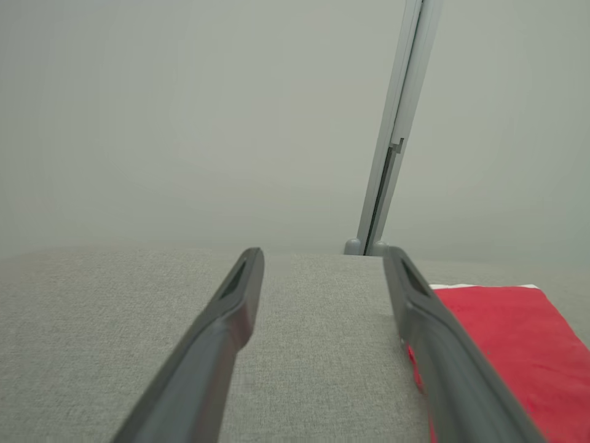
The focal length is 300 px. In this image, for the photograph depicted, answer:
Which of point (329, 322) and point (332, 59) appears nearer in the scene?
point (329, 322)

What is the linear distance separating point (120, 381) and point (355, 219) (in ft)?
2.004

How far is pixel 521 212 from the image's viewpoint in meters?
0.740

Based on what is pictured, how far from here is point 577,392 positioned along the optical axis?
0.173m

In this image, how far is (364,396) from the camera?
212 millimetres

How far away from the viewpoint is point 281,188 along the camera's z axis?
0.713 meters

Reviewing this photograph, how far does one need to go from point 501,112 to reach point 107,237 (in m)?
0.961

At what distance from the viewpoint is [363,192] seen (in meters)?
0.720

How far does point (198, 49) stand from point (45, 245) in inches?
22.80

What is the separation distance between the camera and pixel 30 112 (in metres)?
0.636

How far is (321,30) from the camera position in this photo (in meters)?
0.584

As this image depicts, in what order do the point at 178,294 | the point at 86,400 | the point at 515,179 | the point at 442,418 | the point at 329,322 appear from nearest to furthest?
1. the point at 442,418
2. the point at 86,400
3. the point at 329,322
4. the point at 178,294
5. the point at 515,179

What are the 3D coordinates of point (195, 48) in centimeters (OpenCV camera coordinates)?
(-18.5, -32.5, 59.7)

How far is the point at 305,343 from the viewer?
10.18 inches

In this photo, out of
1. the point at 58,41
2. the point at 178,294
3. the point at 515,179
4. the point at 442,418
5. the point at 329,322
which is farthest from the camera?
the point at 515,179

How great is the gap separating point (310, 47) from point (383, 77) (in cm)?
15.9

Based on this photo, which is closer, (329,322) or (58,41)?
(329,322)

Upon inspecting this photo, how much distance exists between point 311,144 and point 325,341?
49.4cm

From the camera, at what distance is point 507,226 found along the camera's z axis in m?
0.757

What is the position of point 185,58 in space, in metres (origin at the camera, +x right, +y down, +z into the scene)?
(-0.205, -0.309, 0.603)

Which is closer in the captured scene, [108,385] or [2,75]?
[108,385]

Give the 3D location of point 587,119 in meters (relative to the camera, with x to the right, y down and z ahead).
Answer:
(0.702, -0.249, 0.639)

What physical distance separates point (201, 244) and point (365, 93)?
1.693 feet
